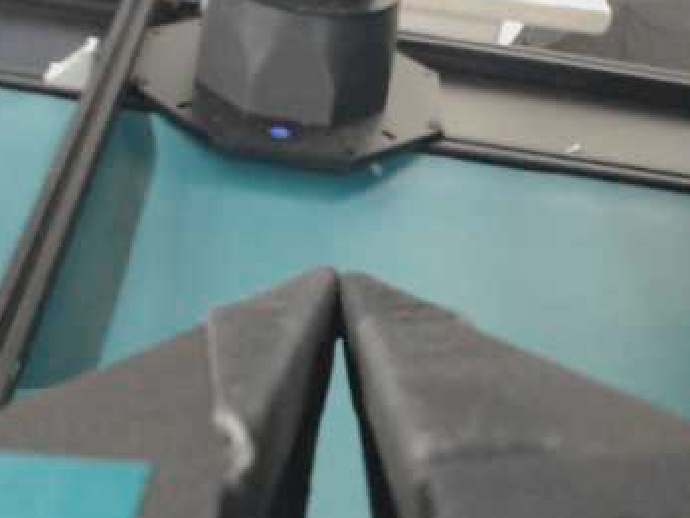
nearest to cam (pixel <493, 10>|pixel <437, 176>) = pixel <437, 176>
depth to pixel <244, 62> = 31.7 inches
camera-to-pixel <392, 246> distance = 28.6 inches
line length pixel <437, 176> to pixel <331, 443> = 10.6 inches
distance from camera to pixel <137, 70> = 33.0 inches
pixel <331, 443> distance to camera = 22.7 inches
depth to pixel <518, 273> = 28.5 inches
